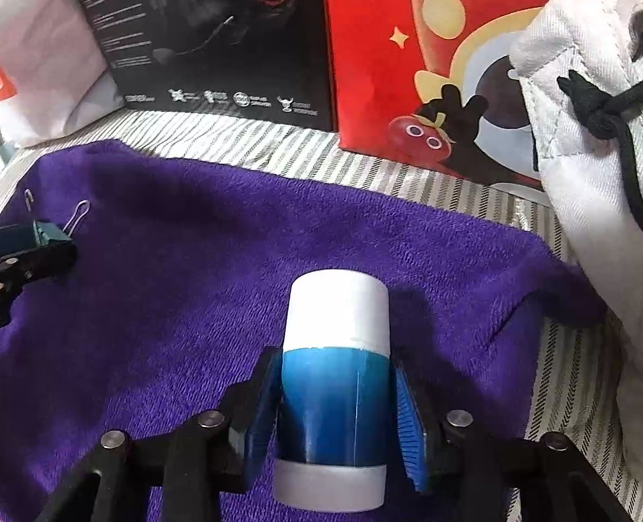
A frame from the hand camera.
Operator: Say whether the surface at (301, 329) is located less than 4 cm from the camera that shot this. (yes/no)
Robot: no
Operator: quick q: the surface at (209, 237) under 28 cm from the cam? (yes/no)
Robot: yes
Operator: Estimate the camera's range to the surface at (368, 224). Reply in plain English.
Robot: The camera depth at the surface at (368, 224) is 12.3 cm.
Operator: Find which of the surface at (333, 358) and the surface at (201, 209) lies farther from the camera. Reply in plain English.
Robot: Between the surface at (333, 358) and the surface at (201, 209), the greater distance from the camera belongs to the surface at (201, 209).
